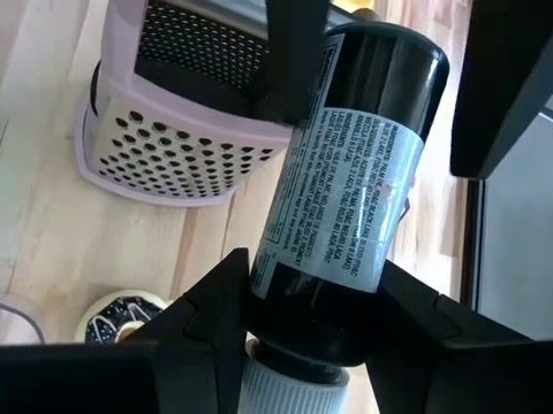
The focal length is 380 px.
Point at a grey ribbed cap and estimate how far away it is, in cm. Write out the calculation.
Position in the image: (274, 395)
Edges: (243, 376), (345, 387)
Size in pixels = √((345 − 243)² + (387 − 376)²) = 103 px
Actual size ≈ 2.3 cm
Distance = focal length × actual size ÷ size in pixels = 380 × 2.3 ÷ 103 = 8.5 cm
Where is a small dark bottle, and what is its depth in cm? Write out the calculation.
Position in the image: (356, 145)
Edges: (298, 356), (391, 25)
Size in pixels = √((391 − 298)² + (356 − 25)²) = 344 px
Actual size ≈ 7.5 cm
Distance = focal length × actual size ÷ size in pixels = 380 × 7.5 ÷ 344 = 8.3 cm
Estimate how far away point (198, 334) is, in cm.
6.2
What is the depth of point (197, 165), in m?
0.248
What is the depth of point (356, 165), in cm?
8.1
